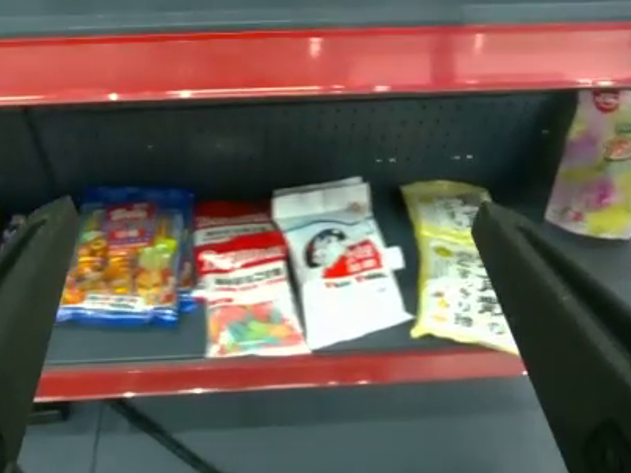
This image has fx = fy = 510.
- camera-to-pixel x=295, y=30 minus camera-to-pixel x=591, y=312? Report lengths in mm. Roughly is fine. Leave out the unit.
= 222
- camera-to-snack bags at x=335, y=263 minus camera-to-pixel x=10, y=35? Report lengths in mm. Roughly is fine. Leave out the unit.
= 376
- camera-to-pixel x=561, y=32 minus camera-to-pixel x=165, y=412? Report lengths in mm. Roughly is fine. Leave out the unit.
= -566
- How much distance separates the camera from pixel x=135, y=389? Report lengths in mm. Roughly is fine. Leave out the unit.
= 593
